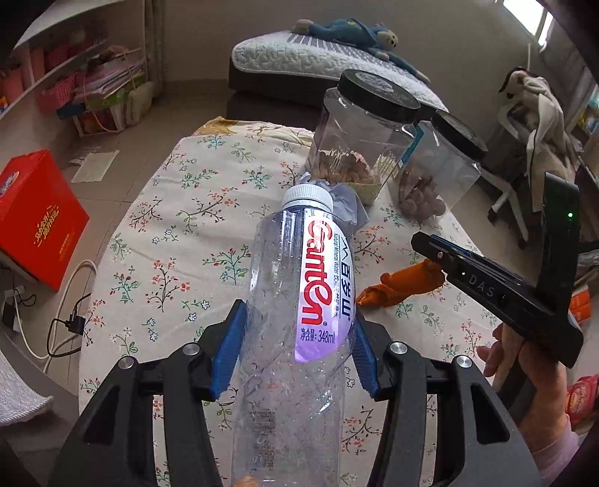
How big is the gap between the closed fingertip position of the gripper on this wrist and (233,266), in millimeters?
127

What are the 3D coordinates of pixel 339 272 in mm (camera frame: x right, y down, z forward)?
(20, 11, 102)

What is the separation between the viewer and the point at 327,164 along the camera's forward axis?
26.6 centimetres

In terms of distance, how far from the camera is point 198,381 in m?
0.06

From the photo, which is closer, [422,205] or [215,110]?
[422,205]

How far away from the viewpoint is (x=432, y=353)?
22.4 cm

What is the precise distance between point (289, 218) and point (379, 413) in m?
0.22

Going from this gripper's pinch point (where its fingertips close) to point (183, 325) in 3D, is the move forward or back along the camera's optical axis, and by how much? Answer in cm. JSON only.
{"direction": "forward", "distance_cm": 6.6}

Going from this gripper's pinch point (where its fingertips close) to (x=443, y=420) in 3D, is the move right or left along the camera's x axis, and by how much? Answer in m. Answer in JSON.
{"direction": "right", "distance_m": 0.051}

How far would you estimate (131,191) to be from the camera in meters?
0.57

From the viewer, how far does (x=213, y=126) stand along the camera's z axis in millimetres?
357

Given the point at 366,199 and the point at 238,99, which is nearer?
the point at 366,199

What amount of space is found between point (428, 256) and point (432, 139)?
166 mm

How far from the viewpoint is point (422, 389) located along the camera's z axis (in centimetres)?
5.4

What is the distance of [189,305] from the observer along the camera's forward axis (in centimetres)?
20.8

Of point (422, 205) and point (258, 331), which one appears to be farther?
point (422, 205)

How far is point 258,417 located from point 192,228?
224mm

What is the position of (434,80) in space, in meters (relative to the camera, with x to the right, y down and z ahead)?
(0.693, -0.835, 0.761)

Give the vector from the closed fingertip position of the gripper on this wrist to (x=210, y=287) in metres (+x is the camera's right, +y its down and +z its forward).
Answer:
(-0.085, 0.005, 0.091)

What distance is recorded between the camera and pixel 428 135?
0.790 feet

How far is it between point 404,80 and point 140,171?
821mm

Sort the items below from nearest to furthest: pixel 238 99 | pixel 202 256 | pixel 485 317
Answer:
pixel 202 256 → pixel 485 317 → pixel 238 99

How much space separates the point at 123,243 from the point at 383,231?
33.6cm

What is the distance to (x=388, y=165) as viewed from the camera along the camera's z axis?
25.0 cm

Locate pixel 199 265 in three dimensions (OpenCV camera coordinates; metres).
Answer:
(-0.102, 0.018, 0.232)

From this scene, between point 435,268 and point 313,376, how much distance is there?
15.8 cm

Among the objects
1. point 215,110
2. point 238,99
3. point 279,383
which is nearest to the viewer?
point 279,383
